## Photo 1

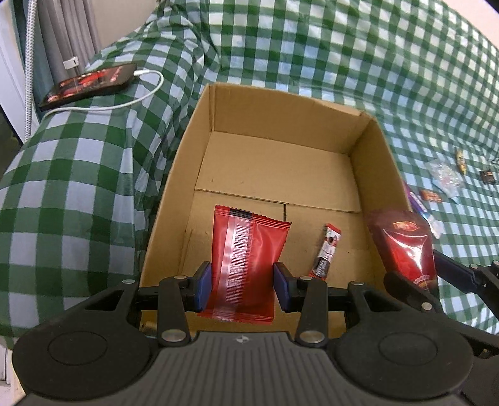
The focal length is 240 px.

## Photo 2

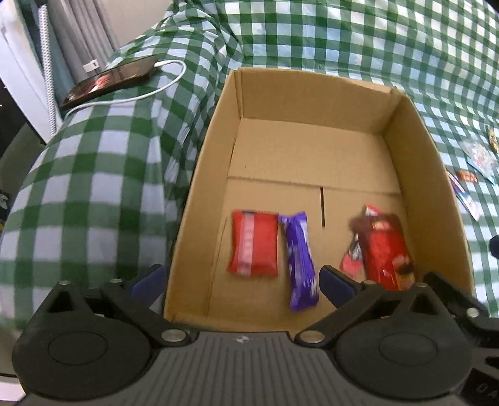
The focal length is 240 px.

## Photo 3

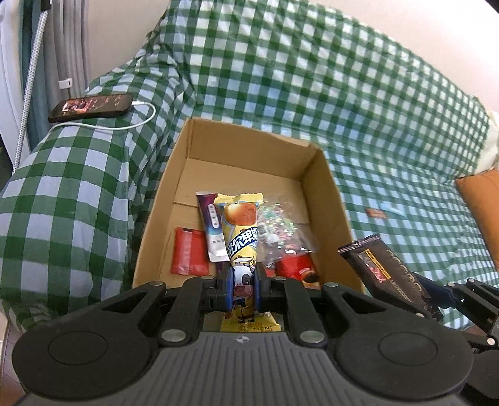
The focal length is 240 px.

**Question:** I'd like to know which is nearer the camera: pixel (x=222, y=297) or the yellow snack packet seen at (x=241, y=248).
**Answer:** Pixel (x=222, y=297).

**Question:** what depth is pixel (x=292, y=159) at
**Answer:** 501mm.

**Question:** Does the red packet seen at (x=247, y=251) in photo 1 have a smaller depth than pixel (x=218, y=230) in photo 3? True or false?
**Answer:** True.

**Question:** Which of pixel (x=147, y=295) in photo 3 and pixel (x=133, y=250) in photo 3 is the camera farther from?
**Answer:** Pixel (x=133, y=250) in photo 3.

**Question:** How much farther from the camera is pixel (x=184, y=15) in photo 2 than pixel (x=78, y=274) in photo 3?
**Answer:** 199mm.

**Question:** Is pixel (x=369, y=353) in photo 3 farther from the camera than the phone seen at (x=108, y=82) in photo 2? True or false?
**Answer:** False.

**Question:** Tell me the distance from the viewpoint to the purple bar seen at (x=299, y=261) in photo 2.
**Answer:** 244mm.

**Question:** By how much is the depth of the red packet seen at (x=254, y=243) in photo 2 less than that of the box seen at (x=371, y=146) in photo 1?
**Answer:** 76mm.

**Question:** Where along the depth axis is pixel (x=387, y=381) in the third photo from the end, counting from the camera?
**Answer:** 36mm.

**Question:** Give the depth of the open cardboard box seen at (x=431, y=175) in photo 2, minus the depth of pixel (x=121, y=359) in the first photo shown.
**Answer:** 192mm.

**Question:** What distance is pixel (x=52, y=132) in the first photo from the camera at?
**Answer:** 204mm.

